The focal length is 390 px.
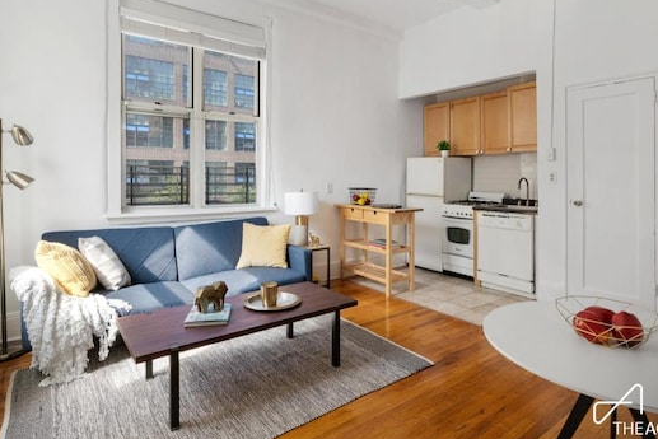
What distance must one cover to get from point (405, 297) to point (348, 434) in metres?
2.23

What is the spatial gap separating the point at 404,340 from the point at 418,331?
0.22 m

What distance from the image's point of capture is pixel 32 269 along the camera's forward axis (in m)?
2.55

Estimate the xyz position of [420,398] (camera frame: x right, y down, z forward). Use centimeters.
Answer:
(50, 98, 217)

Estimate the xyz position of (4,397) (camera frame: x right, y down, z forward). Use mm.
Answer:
(-1749, 959, 2235)

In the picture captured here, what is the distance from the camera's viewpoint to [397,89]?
5204 mm

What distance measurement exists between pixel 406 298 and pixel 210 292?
224 cm

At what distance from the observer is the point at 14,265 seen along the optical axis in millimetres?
2992

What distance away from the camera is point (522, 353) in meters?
1.13

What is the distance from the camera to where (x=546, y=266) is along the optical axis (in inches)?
147

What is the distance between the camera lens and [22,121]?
2.95 metres

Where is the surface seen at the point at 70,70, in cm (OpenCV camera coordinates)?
(-201, -116, 311)

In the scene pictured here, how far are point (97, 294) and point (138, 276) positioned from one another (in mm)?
476

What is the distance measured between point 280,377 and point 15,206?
2333mm

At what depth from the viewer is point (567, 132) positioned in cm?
351

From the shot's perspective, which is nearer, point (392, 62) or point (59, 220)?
point (59, 220)

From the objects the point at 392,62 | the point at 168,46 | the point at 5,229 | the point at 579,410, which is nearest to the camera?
the point at 579,410

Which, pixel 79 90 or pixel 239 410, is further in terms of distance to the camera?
pixel 79 90

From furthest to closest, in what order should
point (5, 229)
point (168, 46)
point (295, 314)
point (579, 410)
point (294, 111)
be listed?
point (294, 111)
point (168, 46)
point (5, 229)
point (295, 314)
point (579, 410)

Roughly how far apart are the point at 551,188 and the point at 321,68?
2767 mm

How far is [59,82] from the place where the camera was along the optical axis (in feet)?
10.1

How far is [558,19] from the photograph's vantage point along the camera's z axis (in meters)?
3.51

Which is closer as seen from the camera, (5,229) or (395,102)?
(5,229)
